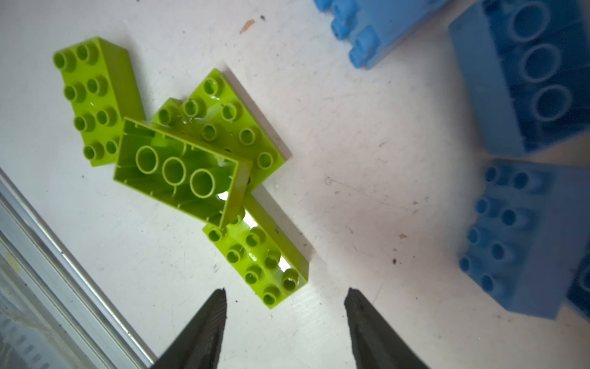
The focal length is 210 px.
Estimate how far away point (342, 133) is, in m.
0.120
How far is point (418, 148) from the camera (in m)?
0.116
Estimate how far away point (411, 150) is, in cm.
11.6
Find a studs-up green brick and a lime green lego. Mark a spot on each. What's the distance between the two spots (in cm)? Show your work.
Studs-up green brick: pixel (101, 93), depth ≈ 11.6 cm
Lime green lego: pixel (175, 168), depth ≈ 10.5 cm
Offset across the image ≈ 6.2 cm
Depth offset = 11.6 - 10.5 = 1.1 cm
Total distance = √(offset across the image² + depth offset²) = √(6.2² + 1.1²) = 6.3 cm
